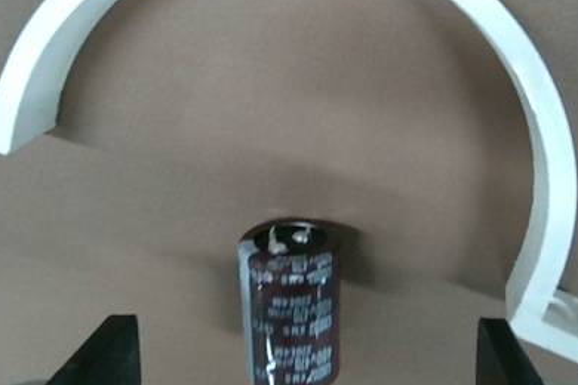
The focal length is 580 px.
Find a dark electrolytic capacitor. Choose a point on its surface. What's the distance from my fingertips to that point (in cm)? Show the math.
Where the fingertips would meet: pixel (308, 349), depth ≈ 16.4 cm
Dark electrolytic capacitor: pixel (292, 311), depth ≈ 16.0 cm
Forward = object depth − fingertip depth = 16.0 − 16.4 = -0.4 cm
Right of the fingertips ≈ -0.4 cm
Down from the fingertips ≈ -1.2 cm
Distance = √(forward² + right² + down²) = √((-0.4)² + (-0.4)² + (-1.2)²) = 1.3 cm
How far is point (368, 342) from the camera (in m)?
0.194
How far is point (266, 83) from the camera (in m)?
0.171
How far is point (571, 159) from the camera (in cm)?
14.4
